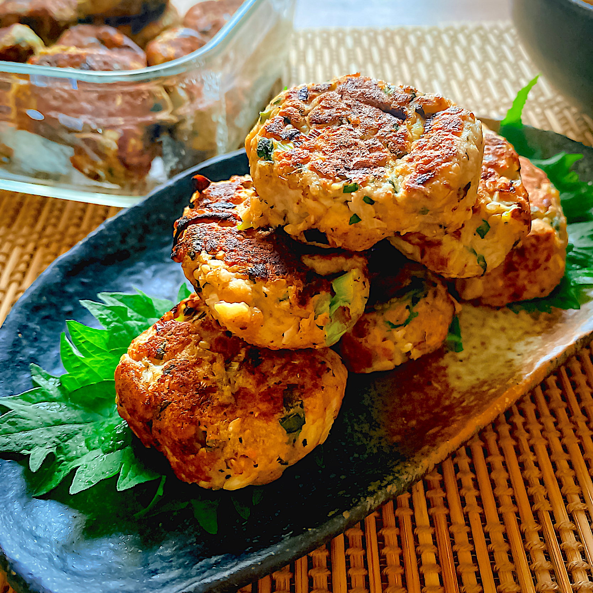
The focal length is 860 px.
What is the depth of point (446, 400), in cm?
25.9
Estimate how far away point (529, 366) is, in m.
0.260
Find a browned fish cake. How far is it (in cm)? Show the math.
Location: (364, 161)
Opposite edges: (248, 156), (480, 165)
Span in the image = √((480 − 248)² + (165 − 156)²) = 232 px
Actual span ≈ 6.2 cm
Distance = focal length × actual span ÷ span in the image = 860 × 6.2 ÷ 232 = 23.0 cm
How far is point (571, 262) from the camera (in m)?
0.292
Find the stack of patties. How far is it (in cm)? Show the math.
Location: (322, 270)
Opposite edges: (148, 444), (475, 117)
Span in the image = √((475 − 148)² + (444 − 117)²) = 462 px
Actual span ≈ 12.8 cm
Distance = focal length × actual span ÷ span in the image = 860 × 12.8 ÷ 462 = 23.8 cm
